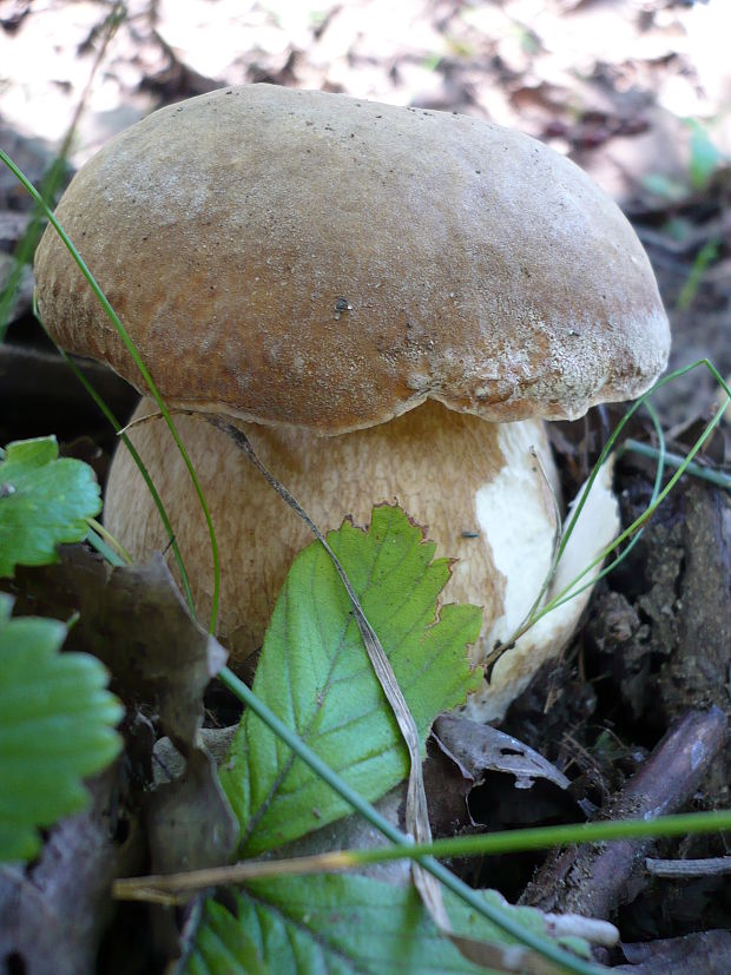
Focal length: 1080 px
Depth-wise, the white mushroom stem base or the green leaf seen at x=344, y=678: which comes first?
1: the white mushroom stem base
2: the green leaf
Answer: 2: the green leaf
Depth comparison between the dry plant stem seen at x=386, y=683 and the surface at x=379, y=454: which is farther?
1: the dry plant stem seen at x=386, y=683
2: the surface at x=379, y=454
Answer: 2: the surface at x=379, y=454
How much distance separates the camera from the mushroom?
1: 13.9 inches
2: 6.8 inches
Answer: 2: 6.8 inches
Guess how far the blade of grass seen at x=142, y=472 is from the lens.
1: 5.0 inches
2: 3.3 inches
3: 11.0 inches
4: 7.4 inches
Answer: 4: 7.4 inches
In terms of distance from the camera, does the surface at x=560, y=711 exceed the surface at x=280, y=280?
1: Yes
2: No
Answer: 1: Yes
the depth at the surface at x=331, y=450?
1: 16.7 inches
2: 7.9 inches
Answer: 2: 7.9 inches
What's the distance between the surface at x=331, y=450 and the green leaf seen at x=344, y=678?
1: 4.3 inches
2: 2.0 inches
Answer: 2: 2.0 inches
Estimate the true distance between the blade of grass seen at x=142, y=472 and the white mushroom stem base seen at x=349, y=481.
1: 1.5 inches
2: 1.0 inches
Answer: 1: 1.5 inches
